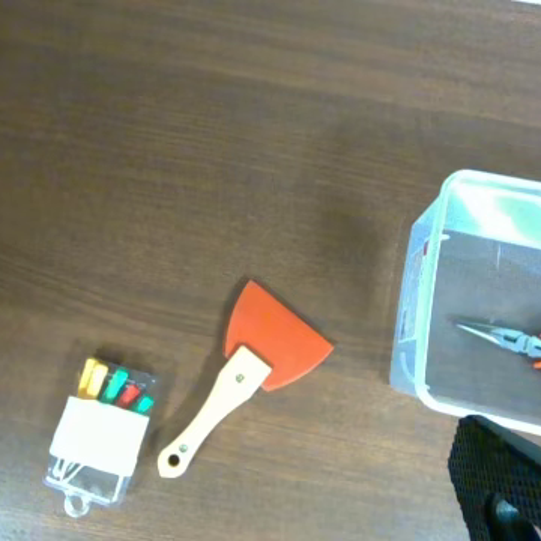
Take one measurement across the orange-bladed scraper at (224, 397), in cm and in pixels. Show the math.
Physical span ≈ 18.0 cm
Endpoints: (161, 475), (292, 313)
Apparent span = sqrt((292 - 161)^2 + (475 - 313)^2) = 208 px
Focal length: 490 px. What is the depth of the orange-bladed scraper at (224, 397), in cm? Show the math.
Distance from the camera = focal length * physical span / apparent span = 490 * 18.0 / 208 = 42.4 cm
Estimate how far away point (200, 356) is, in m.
0.445
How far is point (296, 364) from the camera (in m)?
0.435
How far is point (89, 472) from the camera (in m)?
0.404
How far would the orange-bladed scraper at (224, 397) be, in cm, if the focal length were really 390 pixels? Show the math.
Distance from the camera = focal length * physical span / apparent span = 390 * 18.0 / 208 = 33.8 cm
